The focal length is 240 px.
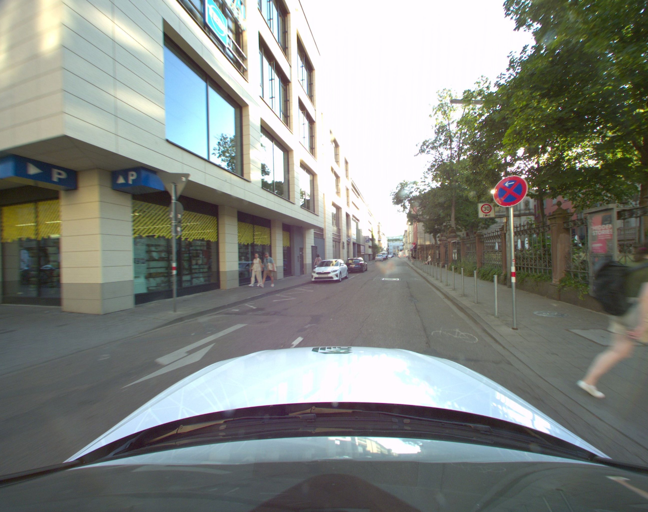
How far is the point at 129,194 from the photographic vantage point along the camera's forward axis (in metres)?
7.11

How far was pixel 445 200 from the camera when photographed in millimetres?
26133

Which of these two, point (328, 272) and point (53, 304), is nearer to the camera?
point (53, 304)

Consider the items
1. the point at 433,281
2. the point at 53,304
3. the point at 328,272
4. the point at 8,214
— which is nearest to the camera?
the point at 53,304

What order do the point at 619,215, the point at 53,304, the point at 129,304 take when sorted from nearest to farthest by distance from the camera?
the point at 619,215 → the point at 129,304 → the point at 53,304

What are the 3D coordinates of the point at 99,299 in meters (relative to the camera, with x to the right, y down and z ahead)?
(-6.07, 1.18, 6.42)

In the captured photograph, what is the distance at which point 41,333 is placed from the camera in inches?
195

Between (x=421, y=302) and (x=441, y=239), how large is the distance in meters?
18.7

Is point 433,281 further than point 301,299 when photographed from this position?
Yes

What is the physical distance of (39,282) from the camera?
7.53 meters

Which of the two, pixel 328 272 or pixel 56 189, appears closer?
pixel 56 189

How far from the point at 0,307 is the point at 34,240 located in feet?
7.68

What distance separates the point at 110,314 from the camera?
6.52 metres

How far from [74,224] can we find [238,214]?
6434 mm

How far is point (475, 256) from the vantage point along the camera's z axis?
47.1 feet

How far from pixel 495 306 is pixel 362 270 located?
1715cm

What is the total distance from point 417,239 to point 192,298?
49.3 metres

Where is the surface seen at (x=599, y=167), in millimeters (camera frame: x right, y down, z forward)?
(6497, -2058, 5805)

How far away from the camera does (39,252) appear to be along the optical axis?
7473 millimetres

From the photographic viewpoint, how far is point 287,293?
35.3 ft

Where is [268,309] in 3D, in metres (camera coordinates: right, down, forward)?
(-1.80, 1.65, 7.33)

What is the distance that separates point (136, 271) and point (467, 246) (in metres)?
17.7

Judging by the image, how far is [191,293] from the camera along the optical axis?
950 cm
